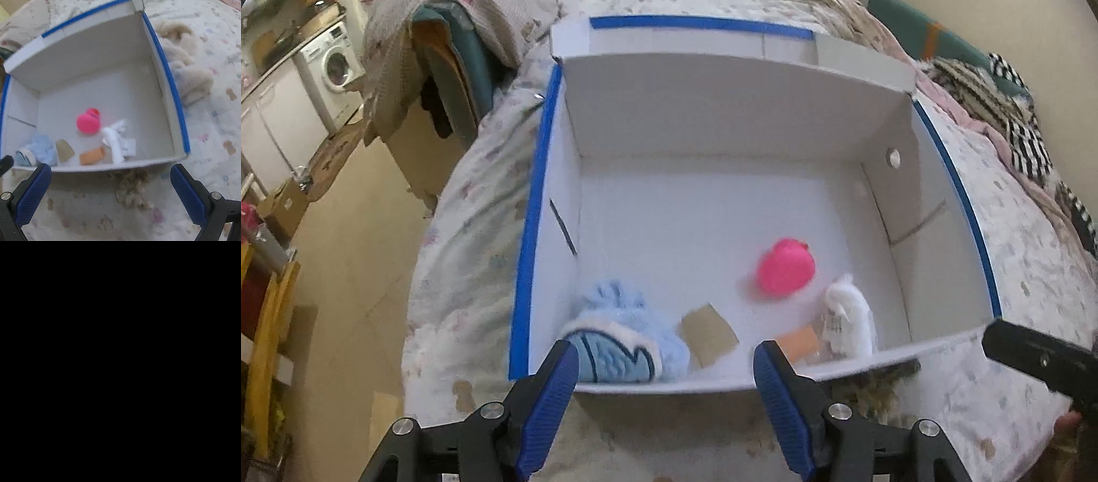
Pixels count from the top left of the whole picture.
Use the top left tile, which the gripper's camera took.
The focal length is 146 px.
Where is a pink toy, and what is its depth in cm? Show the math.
Pixel: (88, 122)
Edge pixels: (88, 108), (88, 134)
Apparent span = 134 - 108 = 26 px
Real span ≈ 5.0 cm
Depth = focal length · real span / apparent span = 146 · 5.0 / 26 = 28.1 cm
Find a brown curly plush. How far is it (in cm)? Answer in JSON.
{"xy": [133, 188], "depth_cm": 22.4}
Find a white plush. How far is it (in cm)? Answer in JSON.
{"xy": [116, 143], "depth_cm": 23.0}
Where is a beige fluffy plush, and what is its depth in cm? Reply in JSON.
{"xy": [186, 66], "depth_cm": 22.9}
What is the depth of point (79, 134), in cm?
30.3
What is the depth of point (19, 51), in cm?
32.2
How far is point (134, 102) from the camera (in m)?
0.279
